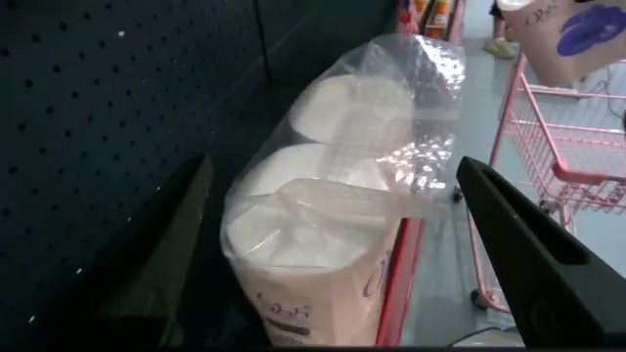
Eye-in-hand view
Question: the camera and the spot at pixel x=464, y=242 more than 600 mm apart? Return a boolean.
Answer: True

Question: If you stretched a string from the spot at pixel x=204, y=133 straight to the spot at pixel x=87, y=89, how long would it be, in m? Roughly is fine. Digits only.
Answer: 0.18

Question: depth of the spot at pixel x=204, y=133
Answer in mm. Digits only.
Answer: 482

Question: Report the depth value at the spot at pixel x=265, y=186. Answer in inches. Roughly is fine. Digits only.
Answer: 6

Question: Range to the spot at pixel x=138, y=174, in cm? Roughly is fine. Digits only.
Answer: 39

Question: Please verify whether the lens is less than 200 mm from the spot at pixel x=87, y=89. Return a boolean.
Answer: False

